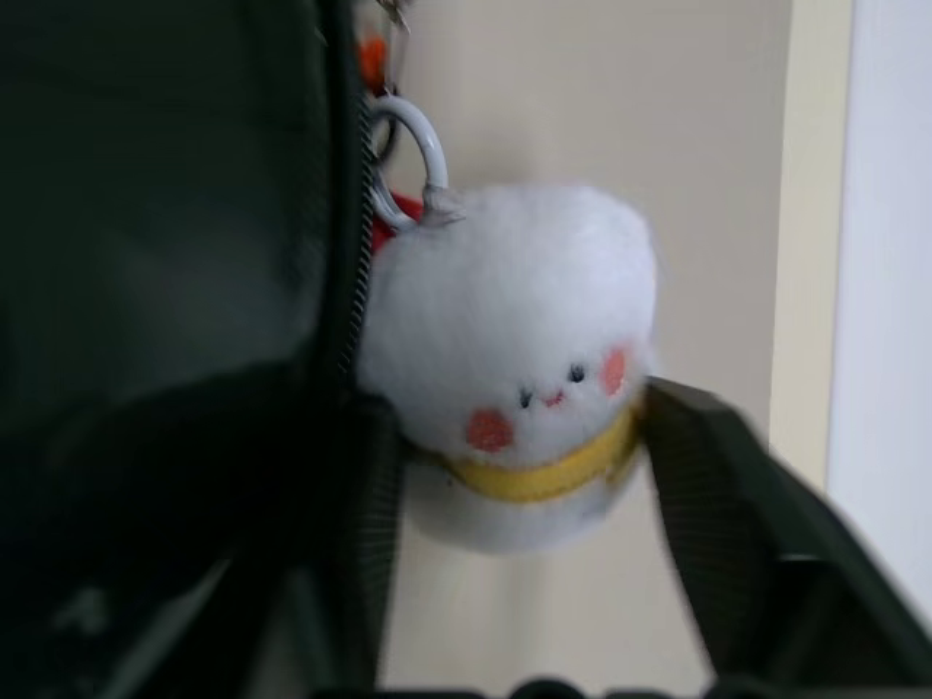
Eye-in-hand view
The width across the white plush charm works out to 4 cm.
